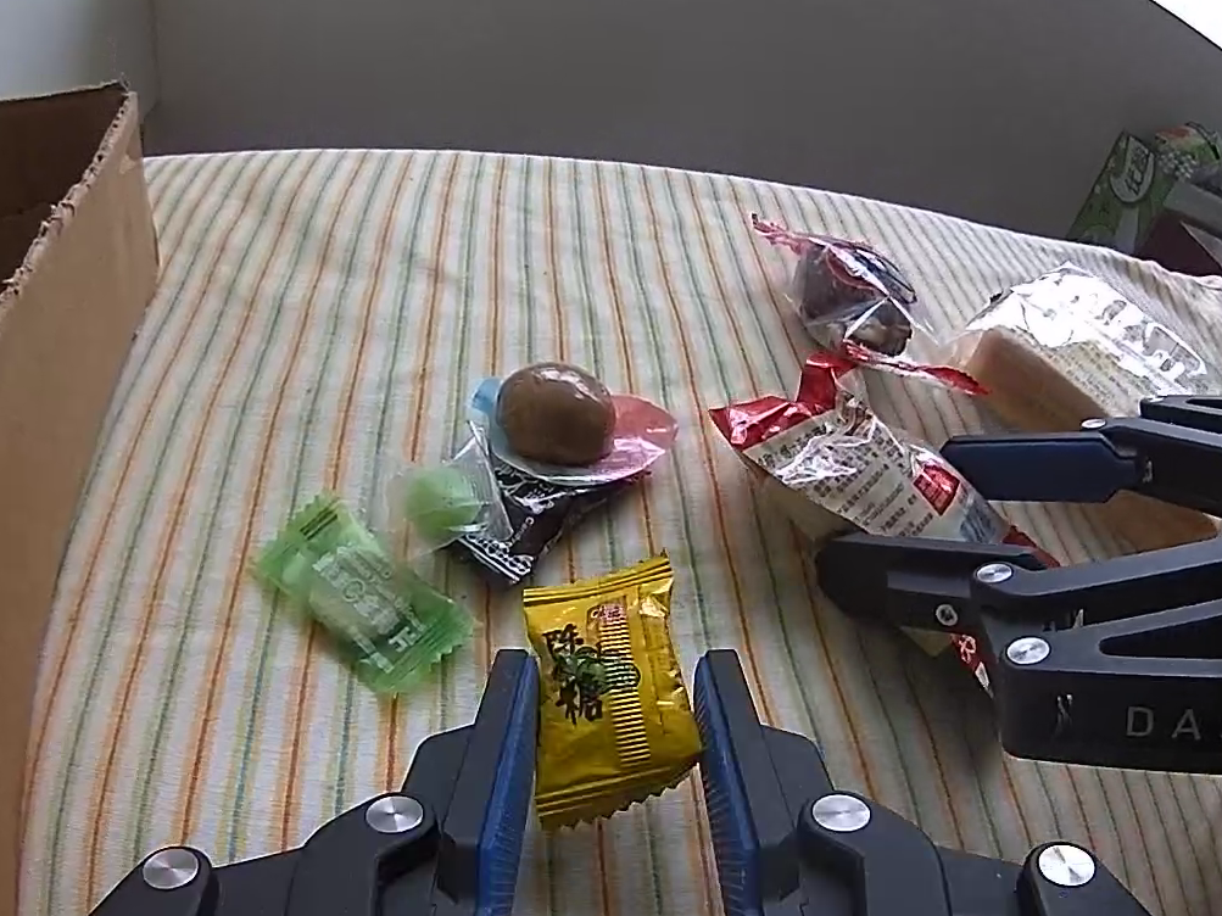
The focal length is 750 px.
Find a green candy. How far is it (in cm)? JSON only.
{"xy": [364, 603], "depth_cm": 14.1}
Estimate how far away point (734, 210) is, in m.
0.280
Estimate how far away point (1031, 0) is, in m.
0.593
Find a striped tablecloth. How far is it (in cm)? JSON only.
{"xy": [340, 256], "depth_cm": 21.7}
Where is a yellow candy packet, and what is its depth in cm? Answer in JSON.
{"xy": [614, 719], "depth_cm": 11.2}
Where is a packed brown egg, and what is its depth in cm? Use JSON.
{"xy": [559, 414], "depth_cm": 16.5}
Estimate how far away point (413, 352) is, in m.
0.195
